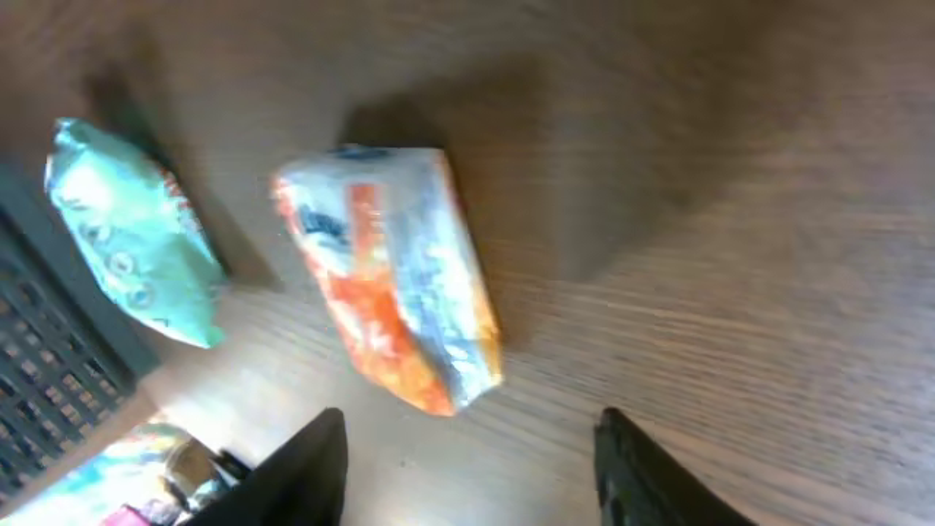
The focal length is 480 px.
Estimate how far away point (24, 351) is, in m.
0.493
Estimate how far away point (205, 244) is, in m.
0.244
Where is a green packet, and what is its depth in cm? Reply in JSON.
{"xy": [119, 199], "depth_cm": 21.1}
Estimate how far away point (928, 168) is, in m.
0.066
